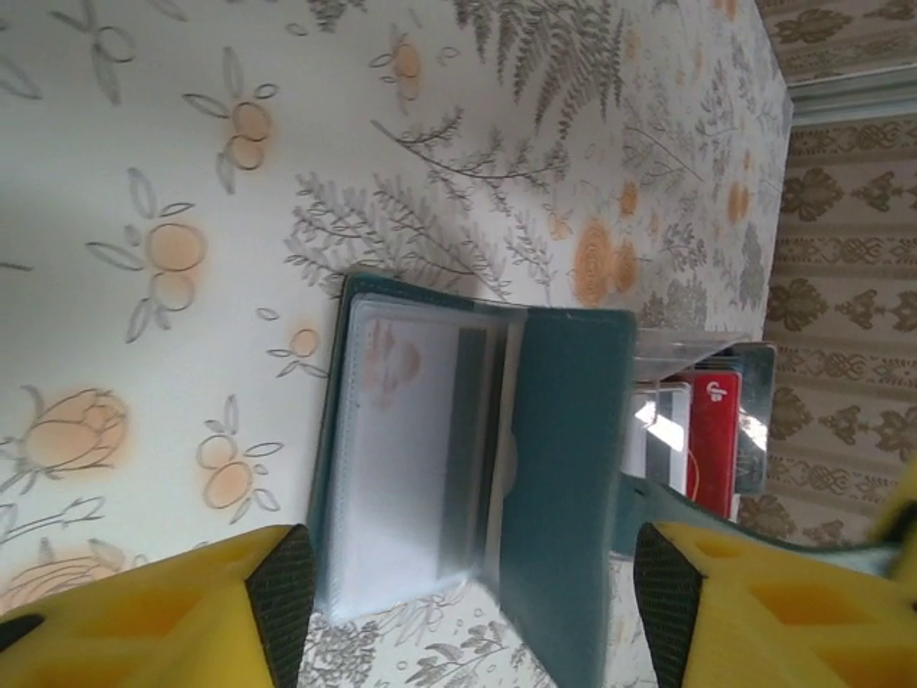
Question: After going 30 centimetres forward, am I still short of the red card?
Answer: Nope.

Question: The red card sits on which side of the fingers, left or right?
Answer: Right.

